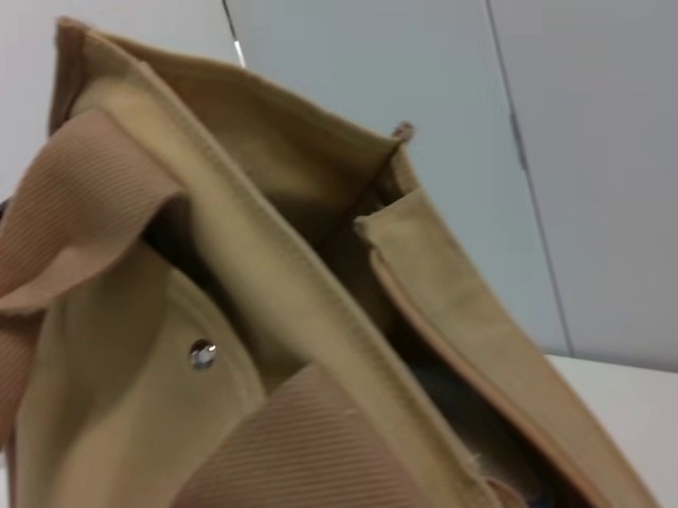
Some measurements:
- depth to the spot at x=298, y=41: 70 centimetres.
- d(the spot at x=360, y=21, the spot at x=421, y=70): 9 centimetres.
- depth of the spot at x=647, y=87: 42 centimetres.
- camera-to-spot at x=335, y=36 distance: 65 centimetres.
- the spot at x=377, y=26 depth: 59 centimetres.
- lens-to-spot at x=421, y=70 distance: 57 centimetres.
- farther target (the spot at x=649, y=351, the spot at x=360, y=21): The spot at x=360, y=21.
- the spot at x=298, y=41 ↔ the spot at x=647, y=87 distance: 39 centimetres.
